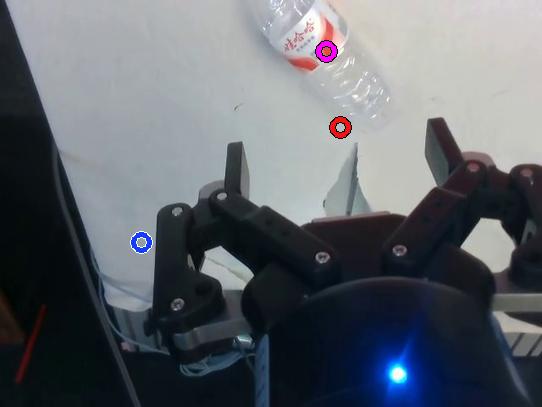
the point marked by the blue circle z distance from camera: 781 mm
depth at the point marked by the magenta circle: 491 mm
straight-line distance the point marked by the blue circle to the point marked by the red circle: 353 mm
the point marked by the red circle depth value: 627 mm
